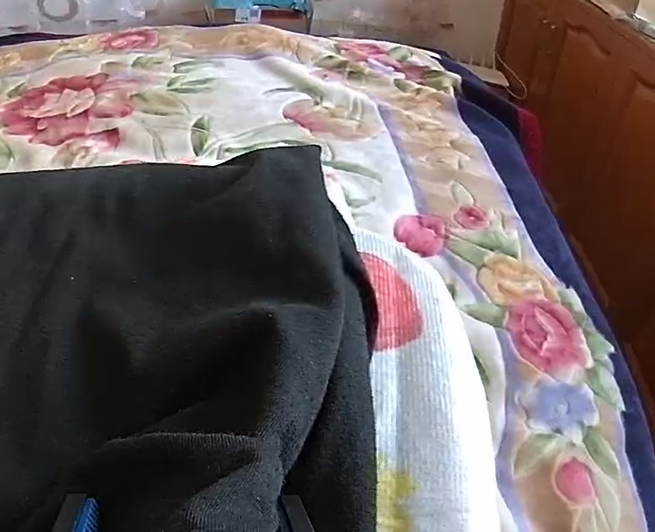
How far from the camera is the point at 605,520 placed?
43.4 centimetres

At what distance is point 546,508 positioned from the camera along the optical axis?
0.437m

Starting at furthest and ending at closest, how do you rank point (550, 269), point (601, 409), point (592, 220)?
point (592, 220) > point (550, 269) > point (601, 409)

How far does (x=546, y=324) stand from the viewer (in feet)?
2.038

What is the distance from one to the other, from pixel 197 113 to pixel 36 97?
1.072ft

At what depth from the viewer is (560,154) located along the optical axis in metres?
1.510

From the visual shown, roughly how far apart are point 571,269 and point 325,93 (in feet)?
1.735

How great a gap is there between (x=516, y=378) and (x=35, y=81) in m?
1.004

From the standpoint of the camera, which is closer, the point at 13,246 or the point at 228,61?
the point at 13,246

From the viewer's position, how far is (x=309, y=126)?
88.2cm

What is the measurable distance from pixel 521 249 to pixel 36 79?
3.093 ft

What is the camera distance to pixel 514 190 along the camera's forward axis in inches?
33.62

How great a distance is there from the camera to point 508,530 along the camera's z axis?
0.419 metres

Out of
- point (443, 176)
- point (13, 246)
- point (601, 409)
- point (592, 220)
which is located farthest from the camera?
point (592, 220)

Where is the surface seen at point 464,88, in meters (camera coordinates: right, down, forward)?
(0.304, -0.379, 1.097)

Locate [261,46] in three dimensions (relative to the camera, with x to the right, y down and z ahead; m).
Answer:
(-0.117, -0.480, 1.124)

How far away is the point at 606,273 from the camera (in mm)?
1281

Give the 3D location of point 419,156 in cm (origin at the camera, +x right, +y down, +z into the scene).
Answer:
(15.2, -17.6, 86.3)

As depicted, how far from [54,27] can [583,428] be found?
6.544 ft

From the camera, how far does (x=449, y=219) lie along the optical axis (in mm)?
750

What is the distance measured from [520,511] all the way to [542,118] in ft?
4.775

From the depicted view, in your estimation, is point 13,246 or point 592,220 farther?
point 592,220

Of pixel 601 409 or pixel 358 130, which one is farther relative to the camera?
pixel 358 130
